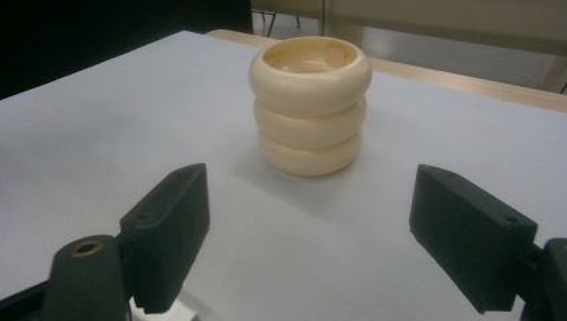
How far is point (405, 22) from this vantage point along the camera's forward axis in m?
1.532

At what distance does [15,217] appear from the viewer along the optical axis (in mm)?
252

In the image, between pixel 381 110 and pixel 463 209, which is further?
pixel 381 110

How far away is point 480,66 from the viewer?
1956 millimetres

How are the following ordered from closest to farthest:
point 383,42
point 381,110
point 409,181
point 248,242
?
point 248,242 → point 409,181 → point 381,110 → point 383,42

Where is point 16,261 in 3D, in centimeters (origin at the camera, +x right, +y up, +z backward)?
(-20.2, -7.6, -22.0)

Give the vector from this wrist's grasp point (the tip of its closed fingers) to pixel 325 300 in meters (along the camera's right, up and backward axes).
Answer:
(0.019, -0.083, -0.077)

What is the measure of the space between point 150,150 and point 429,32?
1.622m

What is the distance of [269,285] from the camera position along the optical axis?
0.652 ft

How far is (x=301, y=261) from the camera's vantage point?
0.692 ft

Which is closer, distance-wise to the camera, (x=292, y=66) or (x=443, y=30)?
(x=292, y=66)

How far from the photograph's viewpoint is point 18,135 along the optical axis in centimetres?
35.0

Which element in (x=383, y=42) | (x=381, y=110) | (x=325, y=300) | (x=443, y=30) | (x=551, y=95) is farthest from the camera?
(x=383, y=42)

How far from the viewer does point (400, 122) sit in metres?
0.335

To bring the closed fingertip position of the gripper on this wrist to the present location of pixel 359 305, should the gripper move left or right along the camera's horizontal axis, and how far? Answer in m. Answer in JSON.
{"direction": "right", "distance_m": 0.040}

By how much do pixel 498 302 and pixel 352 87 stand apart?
18.4cm

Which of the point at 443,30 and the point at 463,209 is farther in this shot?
the point at 443,30

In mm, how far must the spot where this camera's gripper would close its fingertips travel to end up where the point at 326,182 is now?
160

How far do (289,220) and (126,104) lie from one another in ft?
0.975

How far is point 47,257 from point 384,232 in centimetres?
26.1

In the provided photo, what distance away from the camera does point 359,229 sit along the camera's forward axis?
23.0 centimetres

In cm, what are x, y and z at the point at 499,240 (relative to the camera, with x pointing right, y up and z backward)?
(4.9, -1.8, -6.4)

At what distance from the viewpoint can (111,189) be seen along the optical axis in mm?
274

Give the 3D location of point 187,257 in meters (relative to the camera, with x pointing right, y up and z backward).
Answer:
(-0.026, -0.026, -0.079)

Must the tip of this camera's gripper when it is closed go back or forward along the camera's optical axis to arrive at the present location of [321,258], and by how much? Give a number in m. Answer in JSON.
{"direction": "forward", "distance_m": 0.100}

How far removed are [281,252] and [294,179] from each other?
7.6 cm
